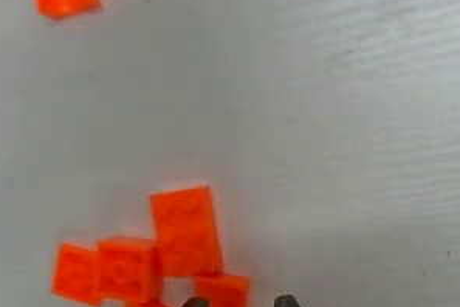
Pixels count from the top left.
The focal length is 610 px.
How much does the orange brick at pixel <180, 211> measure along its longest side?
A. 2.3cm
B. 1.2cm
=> A
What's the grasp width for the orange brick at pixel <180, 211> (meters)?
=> 0.016m.
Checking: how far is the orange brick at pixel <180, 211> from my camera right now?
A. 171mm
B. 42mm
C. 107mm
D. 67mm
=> A
